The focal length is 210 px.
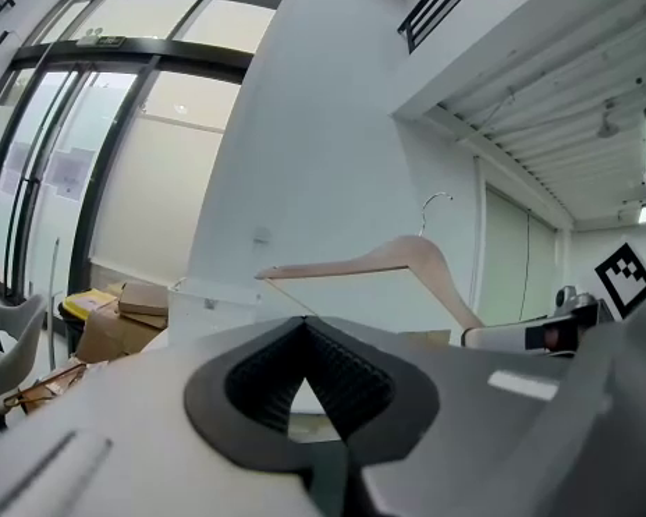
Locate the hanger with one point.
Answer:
[405, 264]

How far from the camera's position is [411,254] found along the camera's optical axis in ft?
0.845

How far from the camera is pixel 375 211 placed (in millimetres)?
1446

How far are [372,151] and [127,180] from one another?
6.383 ft

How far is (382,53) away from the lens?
140.6 cm

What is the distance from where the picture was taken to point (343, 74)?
129.1 cm

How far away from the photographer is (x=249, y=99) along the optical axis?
1086mm

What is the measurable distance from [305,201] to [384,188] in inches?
24.46

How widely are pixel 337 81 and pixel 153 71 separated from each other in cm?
165.8

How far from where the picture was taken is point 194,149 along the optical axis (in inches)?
51.76

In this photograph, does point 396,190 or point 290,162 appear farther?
point 396,190

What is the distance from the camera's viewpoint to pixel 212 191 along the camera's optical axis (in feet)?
3.515

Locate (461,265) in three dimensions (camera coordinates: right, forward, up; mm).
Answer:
(1297, 1829, -104)

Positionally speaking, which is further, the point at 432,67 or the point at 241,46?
the point at 241,46

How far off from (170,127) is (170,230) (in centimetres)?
85.6

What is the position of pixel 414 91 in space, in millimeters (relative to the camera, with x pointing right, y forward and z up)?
(733, 1231, 1234)

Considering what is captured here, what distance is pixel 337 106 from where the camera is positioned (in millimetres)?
1294

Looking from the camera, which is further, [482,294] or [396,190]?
[482,294]
